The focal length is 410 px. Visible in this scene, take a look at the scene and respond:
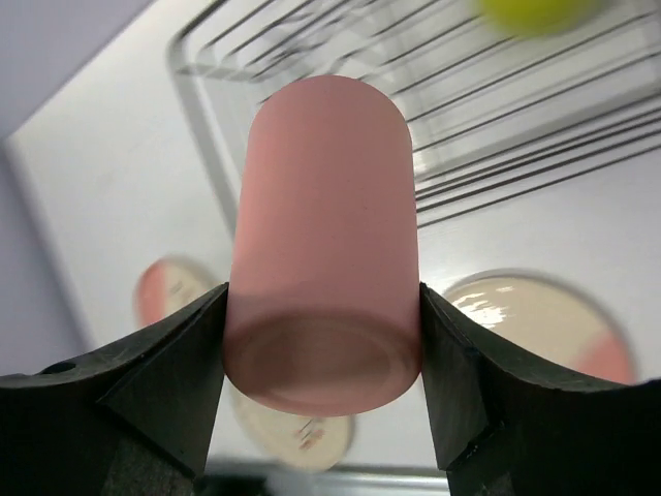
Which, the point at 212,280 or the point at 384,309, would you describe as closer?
the point at 384,309

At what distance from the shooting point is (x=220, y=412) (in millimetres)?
684

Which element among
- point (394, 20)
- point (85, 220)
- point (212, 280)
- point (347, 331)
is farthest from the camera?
point (85, 220)

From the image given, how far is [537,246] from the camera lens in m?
0.40

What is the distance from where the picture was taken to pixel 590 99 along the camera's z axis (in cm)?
34.8

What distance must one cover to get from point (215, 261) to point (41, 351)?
48.7 cm

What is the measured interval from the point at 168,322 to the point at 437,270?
377 mm

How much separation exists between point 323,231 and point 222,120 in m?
0.47

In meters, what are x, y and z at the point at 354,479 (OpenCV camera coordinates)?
(0.023, 0.335, 0.576)

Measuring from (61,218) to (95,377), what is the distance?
0.87m

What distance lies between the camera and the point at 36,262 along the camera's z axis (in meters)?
0.83

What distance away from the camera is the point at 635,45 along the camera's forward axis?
1.069 ft

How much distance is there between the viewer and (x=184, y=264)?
25.01 inches

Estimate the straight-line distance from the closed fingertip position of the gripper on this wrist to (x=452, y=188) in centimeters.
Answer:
30.9

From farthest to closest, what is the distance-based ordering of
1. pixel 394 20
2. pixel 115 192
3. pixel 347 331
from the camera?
pixel 115 192, pixel 394 20, pixel 347 331

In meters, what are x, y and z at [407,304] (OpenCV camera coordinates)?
(0.021, 0.018, 0.123)

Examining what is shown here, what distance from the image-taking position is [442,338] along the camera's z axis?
11.0 centimetres

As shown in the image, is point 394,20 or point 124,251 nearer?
point 394,20

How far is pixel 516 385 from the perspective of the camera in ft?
0.21

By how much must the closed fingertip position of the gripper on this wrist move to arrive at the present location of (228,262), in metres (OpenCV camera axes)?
(-0.155, 0.006, 0.444)

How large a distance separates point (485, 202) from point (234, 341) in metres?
0.35

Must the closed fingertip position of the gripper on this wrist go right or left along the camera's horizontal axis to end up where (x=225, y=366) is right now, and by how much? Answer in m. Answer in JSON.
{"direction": "left", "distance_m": 0.030}

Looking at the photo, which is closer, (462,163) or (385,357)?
(385,357)

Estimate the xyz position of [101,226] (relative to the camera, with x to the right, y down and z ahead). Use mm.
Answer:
(-424, -34, 719)

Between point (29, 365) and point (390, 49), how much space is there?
33.94 inches

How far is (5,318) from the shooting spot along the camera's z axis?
0.77 m

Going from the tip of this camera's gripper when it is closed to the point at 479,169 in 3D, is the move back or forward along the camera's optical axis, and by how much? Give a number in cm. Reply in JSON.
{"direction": "forward", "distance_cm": 25.5}
